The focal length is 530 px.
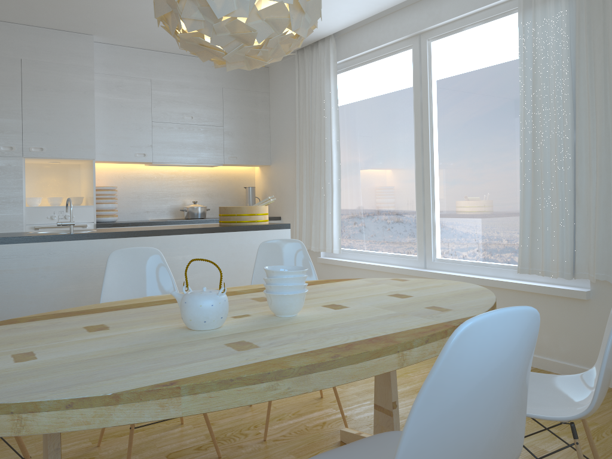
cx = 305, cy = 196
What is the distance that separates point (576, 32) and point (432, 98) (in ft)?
4.18

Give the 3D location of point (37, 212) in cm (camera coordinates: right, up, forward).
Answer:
(-235, -14, 464)

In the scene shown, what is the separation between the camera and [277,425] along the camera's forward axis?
2.62 metres

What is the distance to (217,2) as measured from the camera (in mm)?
1630

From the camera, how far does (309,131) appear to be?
5405 millimetres

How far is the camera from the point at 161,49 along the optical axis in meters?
5.40

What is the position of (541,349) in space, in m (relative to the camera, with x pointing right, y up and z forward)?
(1.52, -0.99, 3.41)

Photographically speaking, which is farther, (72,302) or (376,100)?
(376,100)

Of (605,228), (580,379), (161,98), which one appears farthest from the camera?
(161,98)

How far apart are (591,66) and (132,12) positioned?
3.43 m

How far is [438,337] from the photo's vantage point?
1510 millimetres

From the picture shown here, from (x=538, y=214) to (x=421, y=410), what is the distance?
2.70 meters

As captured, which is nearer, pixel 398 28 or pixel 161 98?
pixel 398 28

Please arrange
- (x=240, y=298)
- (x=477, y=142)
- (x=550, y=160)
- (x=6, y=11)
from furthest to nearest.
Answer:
(x=6, y=11) > (x=477, y=142) > (x=550, y=160) > (x=240, y=298)

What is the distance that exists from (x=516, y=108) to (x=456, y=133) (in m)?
0.52

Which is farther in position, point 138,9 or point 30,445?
point 138,9

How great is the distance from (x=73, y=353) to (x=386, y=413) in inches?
50.8

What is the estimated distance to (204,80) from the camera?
5750 millimetres

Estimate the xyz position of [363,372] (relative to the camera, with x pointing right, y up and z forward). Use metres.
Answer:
(0.14, -0.44, 1.32)

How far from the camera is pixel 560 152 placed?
318 cm

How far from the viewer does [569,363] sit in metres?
3.26

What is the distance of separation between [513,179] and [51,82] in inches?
155

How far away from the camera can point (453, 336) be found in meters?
0.91
